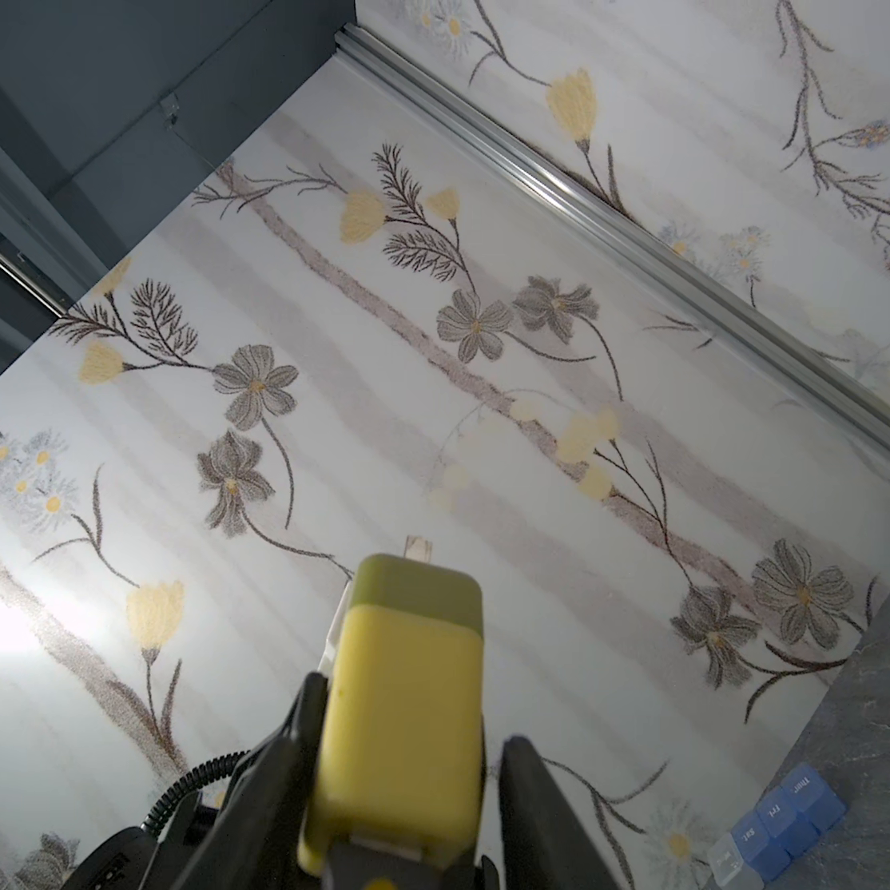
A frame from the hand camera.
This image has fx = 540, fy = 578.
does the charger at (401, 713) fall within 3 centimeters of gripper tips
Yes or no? yes
